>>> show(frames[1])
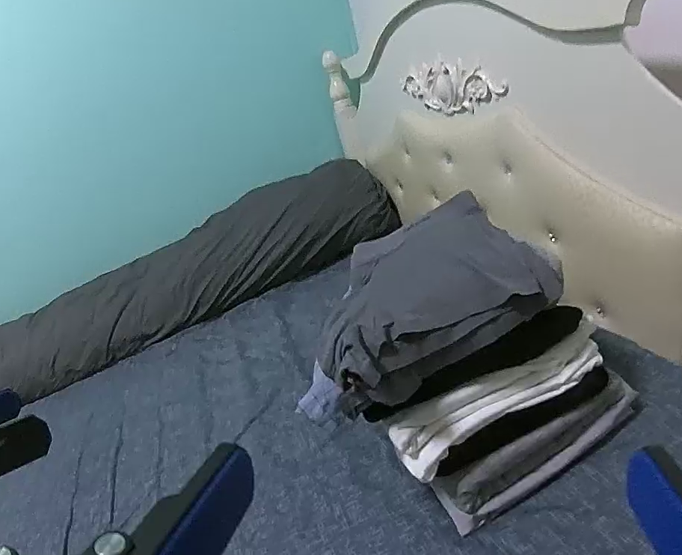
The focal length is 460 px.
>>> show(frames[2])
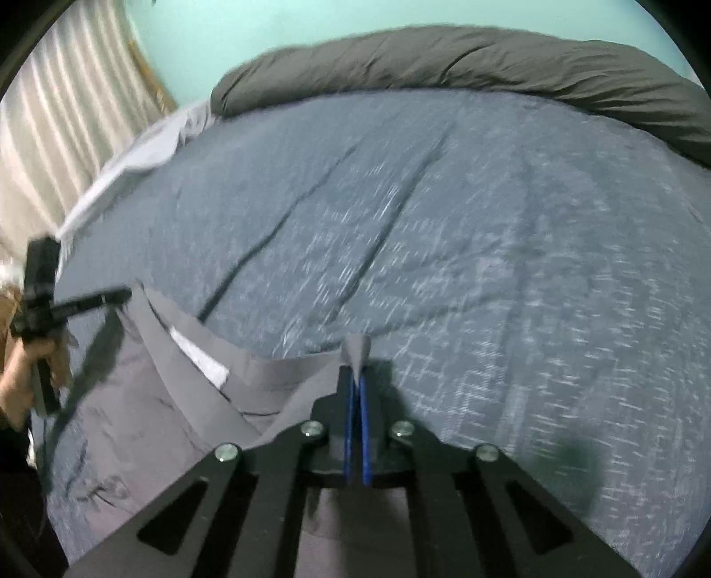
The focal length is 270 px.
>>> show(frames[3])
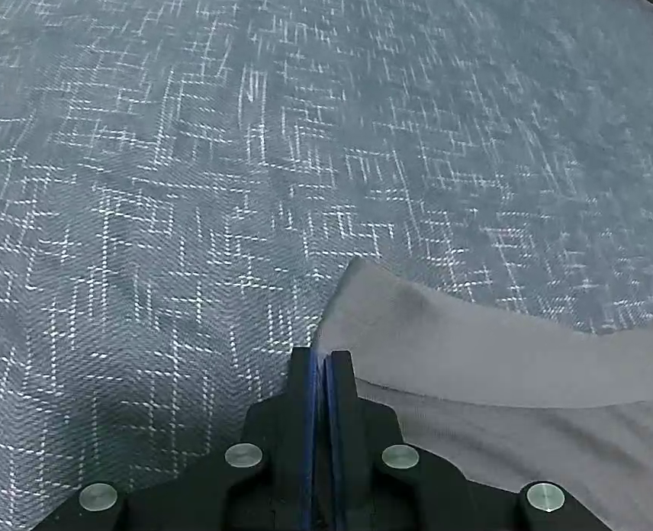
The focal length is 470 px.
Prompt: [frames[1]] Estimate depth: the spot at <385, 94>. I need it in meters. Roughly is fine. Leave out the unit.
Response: 1.1

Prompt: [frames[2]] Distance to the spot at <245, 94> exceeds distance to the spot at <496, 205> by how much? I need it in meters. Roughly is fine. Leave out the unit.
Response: 0.5

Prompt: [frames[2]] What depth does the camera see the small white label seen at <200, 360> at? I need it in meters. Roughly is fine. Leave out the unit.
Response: 0.2

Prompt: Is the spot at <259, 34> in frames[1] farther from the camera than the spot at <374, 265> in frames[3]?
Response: yes

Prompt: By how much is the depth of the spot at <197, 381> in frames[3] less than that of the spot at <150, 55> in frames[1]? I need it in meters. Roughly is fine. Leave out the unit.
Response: 1.2

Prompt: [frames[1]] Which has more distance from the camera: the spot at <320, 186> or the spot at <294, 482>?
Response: spot at <320, 186>

